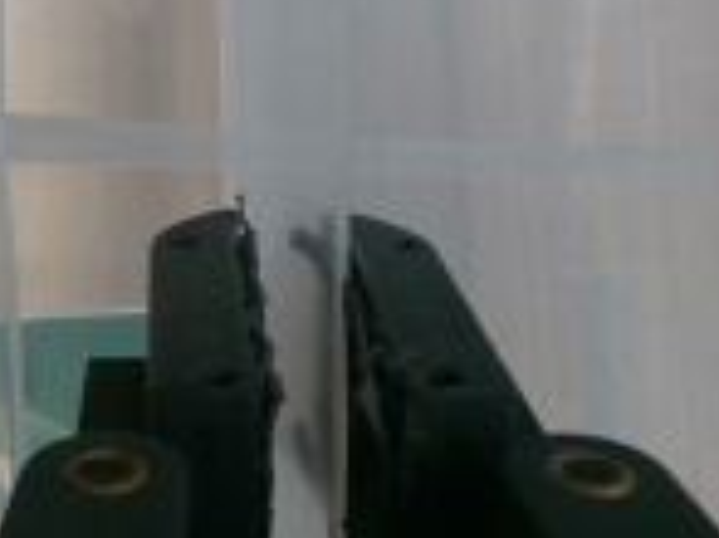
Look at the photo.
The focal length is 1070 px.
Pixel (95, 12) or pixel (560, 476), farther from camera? pixel (95, 12)
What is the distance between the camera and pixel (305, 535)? 9.0 centimeters
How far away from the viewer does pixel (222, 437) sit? 7.6 centimeters
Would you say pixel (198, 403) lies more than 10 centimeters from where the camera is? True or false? false
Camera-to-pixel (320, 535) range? 9.0 centimeters
